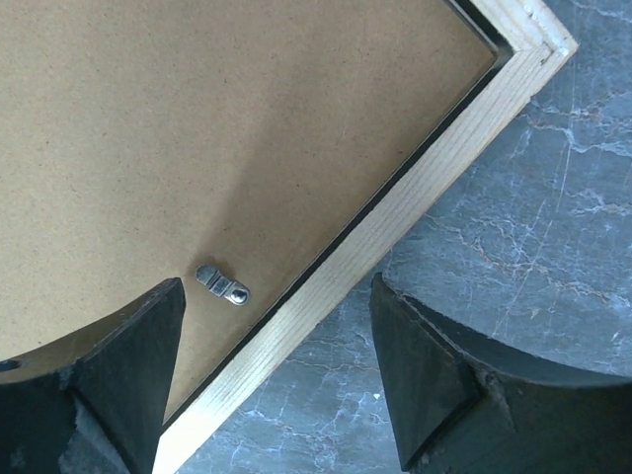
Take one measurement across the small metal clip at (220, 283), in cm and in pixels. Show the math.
True size ~ 2.3 cm
Opposite edges: (197, 269), (247, 301)
Apparent size = sqrt((247 - 197)**2 + (301 - 269)**2) = 59 px
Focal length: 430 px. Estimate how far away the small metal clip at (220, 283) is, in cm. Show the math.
Distance = focal length * true size / apparent size = 430 * 2.3 / 59 = 16.8 cm
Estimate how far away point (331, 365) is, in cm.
18.4
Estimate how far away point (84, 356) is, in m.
0.080
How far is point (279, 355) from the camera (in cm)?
15.9
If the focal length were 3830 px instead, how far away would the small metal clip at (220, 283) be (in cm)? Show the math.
Distance = focal length * true size / apparent size = 3830 * 2.3 / 59 = 149.3 cm
